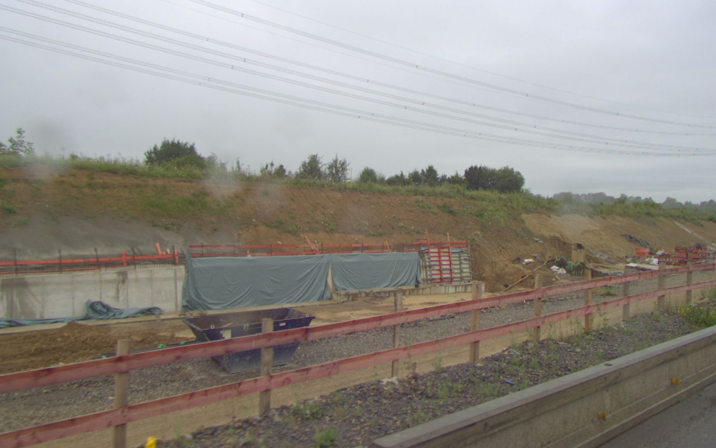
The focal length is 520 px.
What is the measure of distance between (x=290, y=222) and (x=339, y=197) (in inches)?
330

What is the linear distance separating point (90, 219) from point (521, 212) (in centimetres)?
4599

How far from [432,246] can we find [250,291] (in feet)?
54.7

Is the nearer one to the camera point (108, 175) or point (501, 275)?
point (108, 175)

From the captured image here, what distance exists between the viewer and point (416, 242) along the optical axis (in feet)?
138

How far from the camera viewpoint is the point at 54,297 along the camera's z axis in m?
24.9

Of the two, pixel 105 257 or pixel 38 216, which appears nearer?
pixel 105 257

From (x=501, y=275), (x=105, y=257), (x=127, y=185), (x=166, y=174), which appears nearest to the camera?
(x=105, y=257)

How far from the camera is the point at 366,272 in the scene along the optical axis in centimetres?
3765

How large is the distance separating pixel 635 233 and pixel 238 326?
6890cm

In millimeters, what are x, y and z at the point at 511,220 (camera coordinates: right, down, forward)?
(16503, -295, 57091)

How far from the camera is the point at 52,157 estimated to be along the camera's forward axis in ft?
113

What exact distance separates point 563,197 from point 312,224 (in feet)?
165

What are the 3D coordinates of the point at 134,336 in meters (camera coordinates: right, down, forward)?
(-9.12, 4.43, 20.99)

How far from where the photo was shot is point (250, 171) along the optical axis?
142 feet

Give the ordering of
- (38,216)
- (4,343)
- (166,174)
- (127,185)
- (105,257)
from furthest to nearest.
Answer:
(166,174), (127,185), (38,216), (105,257), (4,343)

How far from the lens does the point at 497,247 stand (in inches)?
1982

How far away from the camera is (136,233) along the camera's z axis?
3107 centimetres

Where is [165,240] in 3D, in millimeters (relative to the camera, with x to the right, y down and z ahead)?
(-11725, 959, 31579)

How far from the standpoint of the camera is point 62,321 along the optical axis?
24718 millimetres

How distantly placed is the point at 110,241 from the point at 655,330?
28.5 meters

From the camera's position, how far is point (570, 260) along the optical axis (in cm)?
4848

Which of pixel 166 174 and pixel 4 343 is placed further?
pixel 166 174
